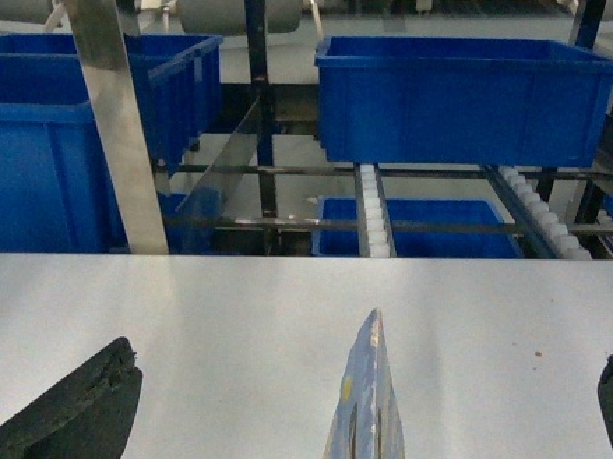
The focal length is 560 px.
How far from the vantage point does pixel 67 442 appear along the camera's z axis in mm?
79

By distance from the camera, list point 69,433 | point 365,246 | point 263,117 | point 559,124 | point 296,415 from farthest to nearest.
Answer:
1. point 263,117
2. point 559,124
3. point 365,246
4. point 296,415
5. point 69,433

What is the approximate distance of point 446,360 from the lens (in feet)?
1.39

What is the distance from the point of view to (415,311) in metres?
0.47

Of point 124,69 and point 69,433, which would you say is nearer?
point 69,433

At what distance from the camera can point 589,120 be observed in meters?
0.88

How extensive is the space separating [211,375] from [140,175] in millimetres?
185

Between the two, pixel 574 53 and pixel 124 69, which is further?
pixel 574 53

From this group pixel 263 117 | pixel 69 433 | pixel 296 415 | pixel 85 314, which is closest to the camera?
pixel 69 433

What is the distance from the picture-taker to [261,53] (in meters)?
1.12

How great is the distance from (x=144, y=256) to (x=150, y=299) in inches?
2.32

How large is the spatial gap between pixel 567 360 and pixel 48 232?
523 millimetres

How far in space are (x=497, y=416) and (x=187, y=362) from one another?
0.23m

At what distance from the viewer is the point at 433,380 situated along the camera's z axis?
16.15 inches

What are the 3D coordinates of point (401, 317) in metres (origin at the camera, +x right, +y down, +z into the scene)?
(0.079, 0.073, 0.463)

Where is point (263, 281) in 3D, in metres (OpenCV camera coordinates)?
(-0.038, 0.046, 0.502)

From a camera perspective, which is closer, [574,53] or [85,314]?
[85,314]

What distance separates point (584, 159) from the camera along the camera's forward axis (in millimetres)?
914

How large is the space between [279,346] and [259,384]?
3.9 cm

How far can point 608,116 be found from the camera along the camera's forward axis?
99.6cm

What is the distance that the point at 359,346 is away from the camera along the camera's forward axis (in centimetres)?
25.4

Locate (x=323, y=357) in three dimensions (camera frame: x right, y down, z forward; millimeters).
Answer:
(14, 100, 433)

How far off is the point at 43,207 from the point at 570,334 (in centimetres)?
52.3
